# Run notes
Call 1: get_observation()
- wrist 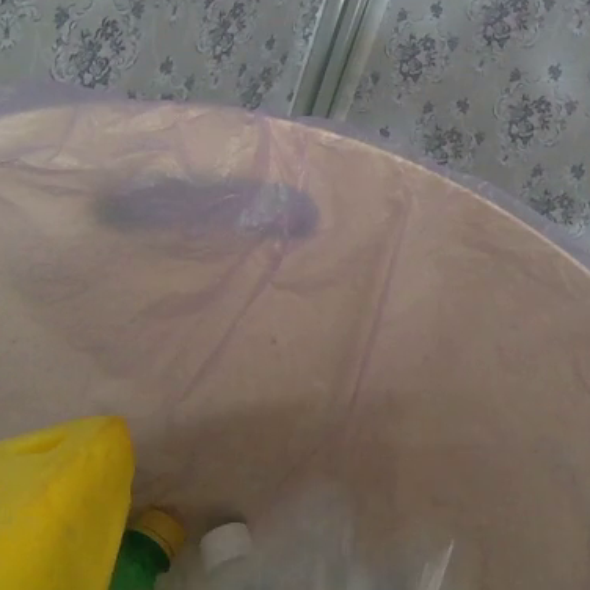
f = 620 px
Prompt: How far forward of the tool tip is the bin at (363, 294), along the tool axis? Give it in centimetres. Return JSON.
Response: {"value_cm": 15.7}

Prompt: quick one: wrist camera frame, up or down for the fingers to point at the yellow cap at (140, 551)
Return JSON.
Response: {"value": "down"}

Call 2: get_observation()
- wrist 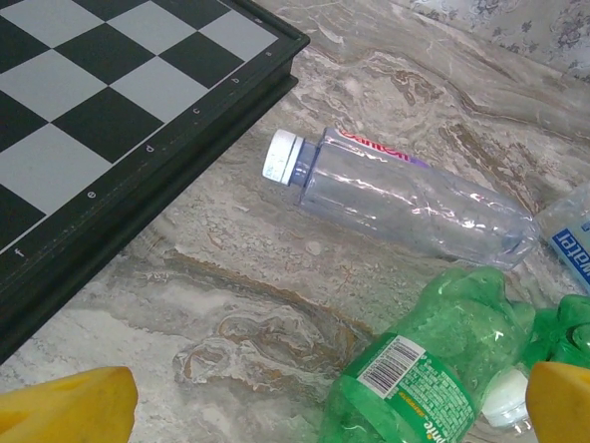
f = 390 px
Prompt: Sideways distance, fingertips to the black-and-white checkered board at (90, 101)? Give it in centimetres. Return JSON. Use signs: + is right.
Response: {"right_cm": -13.2}

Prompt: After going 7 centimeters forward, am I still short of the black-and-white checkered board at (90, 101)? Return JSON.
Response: {"value": true}

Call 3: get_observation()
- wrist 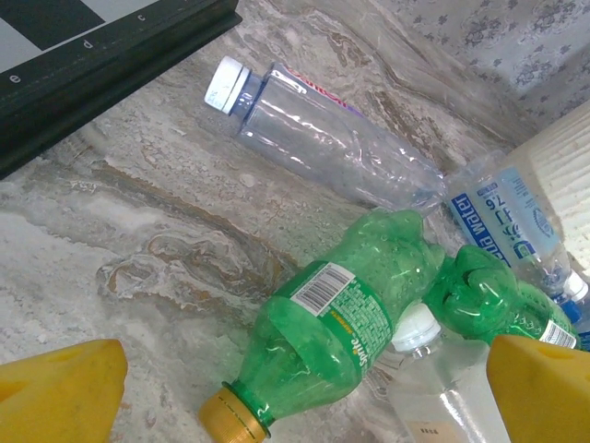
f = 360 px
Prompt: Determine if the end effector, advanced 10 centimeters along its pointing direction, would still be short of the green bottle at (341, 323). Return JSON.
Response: {"value": false}

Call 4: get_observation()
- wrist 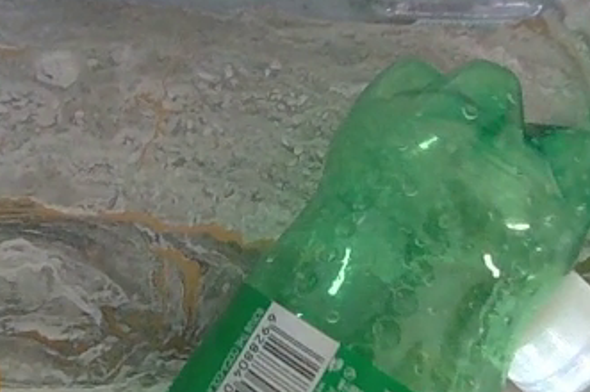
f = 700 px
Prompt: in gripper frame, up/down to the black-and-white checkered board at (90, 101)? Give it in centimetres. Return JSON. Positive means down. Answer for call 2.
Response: {"down_cm": -4.9}

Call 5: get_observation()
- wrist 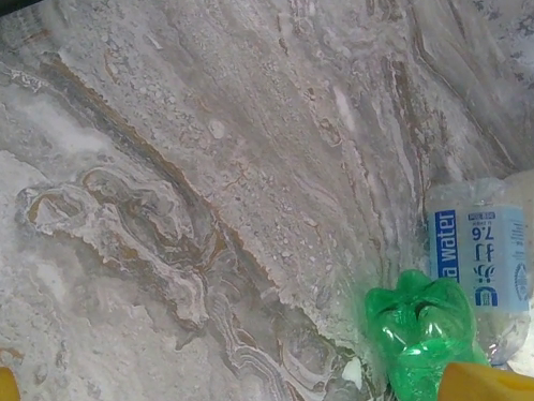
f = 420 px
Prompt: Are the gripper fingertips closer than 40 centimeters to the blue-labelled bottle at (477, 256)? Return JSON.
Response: {"value": true}

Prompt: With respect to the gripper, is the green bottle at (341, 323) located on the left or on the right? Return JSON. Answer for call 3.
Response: {"value": "right"}

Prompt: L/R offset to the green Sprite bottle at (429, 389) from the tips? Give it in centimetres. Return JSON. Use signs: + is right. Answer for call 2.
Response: {"right_cm": 4.4}

